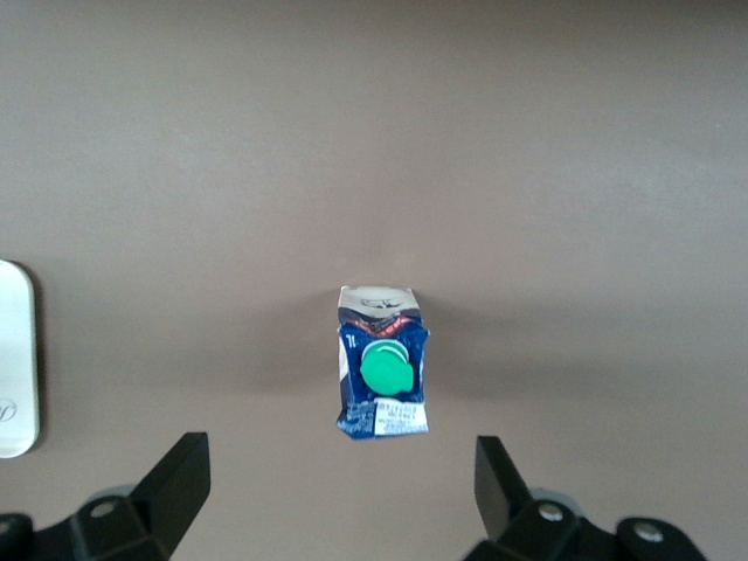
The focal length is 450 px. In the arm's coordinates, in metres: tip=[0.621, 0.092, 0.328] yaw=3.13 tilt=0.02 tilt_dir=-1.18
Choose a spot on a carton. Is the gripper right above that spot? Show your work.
Carton: at (381, 374)
Where the gripper would land: (360, 351)
Gap right in the picture ≈ 0.014 m
Gap up in the picture ≈ -0.013 m
Picture right, in the arm's axes = (cos(yaw), sin(yaw)) = (cos(3.13), sin(3.13)) = (-1.000, 0.012)
Picture up, in the arm's axes = (-sin(yaw), cos(yaw)) = (-0.012, -1.000)
Move = gap right * picture right + gap up * picture up = 0.014 * (-1.000, 0.012) + (-0.013) * (-0.012, -1.000) = (-0.014, 0.013) m
Target = tip + move = (0.621, 0.092) + (-0.014, 0.013) = (0.607, 0.105) m
Distance to move = sqrt((-0.014)^2 + 0.013^2) = 0.019 m
Lined up (within 0.02 m)? 0.019 < 0.02, so yes
